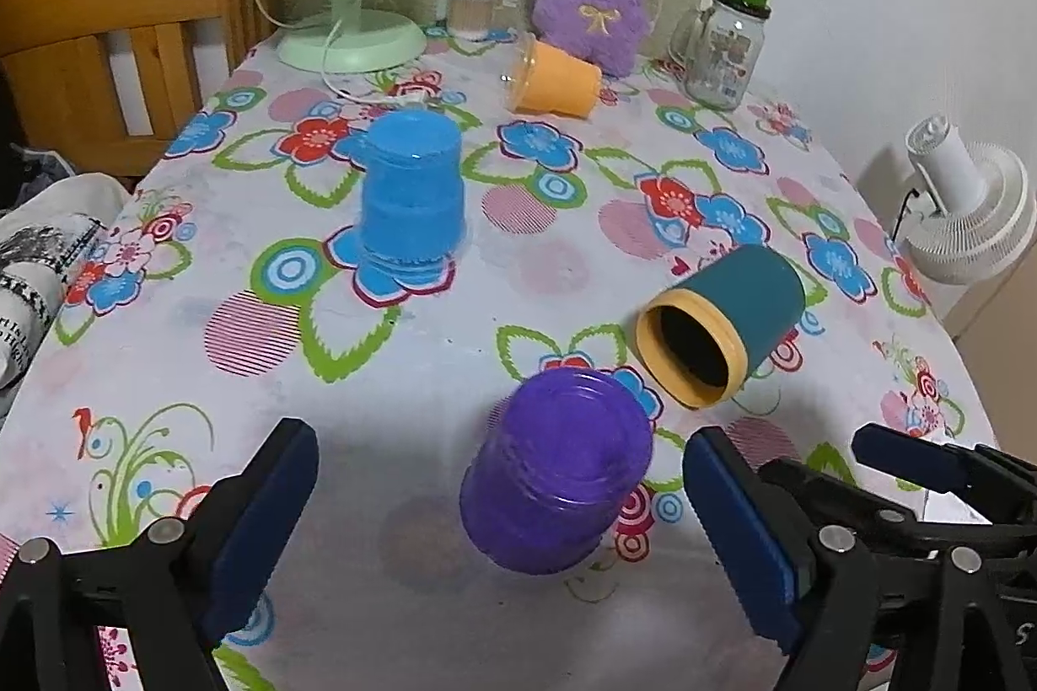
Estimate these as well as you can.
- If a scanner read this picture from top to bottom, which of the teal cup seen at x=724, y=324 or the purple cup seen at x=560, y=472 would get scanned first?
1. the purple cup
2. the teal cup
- 2
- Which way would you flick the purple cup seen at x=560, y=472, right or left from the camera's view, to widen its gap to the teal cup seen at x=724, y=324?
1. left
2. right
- 1
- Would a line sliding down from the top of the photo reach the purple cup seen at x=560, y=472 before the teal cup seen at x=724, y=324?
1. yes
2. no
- 2
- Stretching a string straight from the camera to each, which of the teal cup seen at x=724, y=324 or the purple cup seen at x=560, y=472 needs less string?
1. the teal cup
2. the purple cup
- 2
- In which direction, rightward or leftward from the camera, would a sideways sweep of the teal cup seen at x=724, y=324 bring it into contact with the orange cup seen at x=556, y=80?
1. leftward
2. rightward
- 1
